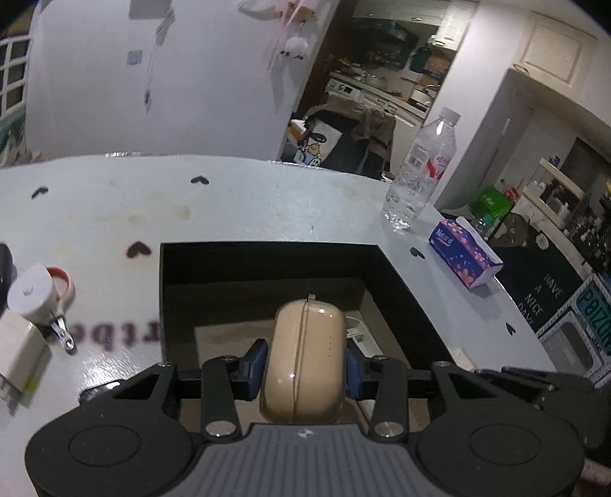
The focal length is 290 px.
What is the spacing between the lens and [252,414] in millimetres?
184

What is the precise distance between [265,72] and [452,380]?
1.142 meters

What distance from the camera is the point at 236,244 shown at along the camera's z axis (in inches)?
8.24

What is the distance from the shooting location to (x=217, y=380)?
8.5 cm

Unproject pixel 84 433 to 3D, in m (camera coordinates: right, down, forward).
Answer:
(-0.053, 0.037, 0.045)

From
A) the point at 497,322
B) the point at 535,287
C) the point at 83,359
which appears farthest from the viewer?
the point at 535,287

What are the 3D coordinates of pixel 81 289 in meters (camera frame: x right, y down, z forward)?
(-0.204, 0.010, 0.202)

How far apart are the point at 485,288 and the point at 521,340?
0.116 meters

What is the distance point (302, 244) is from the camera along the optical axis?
0.234 m

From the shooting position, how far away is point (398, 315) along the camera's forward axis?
0.245 meters

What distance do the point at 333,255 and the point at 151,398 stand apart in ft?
0.683

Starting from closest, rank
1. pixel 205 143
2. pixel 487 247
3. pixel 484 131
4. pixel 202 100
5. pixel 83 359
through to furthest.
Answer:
pixel 83 359 → pixel 487 247 → pixel 202 100 → pixel 205 143 → pixel 484 131

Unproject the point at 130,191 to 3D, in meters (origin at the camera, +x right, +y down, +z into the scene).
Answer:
(-0.234, -0.117, 0.318)

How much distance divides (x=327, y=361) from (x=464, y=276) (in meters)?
0.382

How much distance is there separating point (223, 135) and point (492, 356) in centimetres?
112.2

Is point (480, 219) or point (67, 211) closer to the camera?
point (67, 211)

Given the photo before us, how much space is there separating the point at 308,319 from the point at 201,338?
0.123 meters

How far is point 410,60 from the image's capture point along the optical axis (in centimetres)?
205.5

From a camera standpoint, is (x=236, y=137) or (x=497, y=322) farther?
(x=236, y=137)

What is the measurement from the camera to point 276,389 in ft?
0.364

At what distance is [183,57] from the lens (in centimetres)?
70.7

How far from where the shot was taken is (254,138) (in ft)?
3.491

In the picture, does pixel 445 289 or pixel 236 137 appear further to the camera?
pixel 236 137
